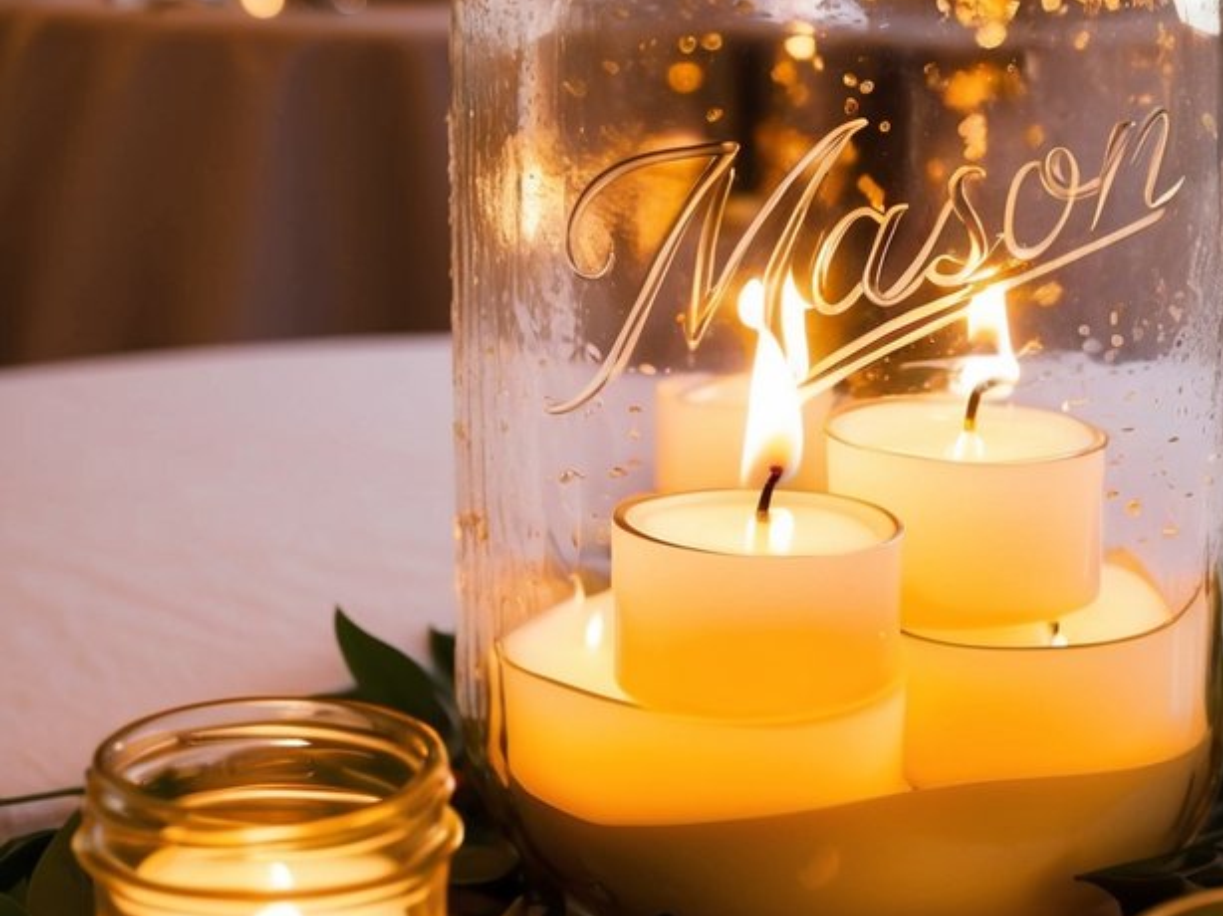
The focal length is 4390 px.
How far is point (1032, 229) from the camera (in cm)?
58.6
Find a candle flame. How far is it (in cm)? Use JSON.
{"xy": [771, 387], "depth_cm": 58.0}
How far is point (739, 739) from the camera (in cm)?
55.0
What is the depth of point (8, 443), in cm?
78.4
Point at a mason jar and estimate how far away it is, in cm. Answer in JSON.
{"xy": [841, 267], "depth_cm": 58.5}
